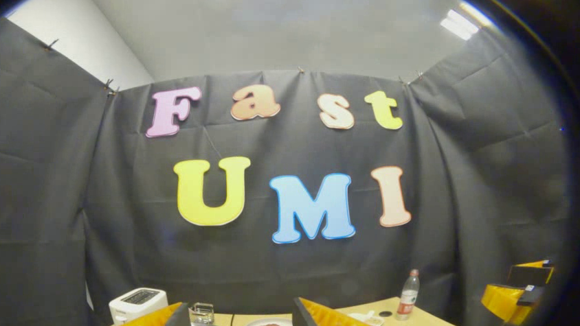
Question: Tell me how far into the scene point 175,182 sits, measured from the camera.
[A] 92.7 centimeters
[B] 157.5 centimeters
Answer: A

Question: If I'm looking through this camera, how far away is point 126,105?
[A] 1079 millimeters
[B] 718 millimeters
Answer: A

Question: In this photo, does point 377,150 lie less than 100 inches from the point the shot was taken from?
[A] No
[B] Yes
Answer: B

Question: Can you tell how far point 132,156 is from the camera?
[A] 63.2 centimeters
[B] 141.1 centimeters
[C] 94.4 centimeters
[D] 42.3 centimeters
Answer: C

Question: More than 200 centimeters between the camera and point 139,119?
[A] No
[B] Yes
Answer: A

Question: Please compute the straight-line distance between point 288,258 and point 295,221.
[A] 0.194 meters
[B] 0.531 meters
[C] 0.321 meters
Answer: A

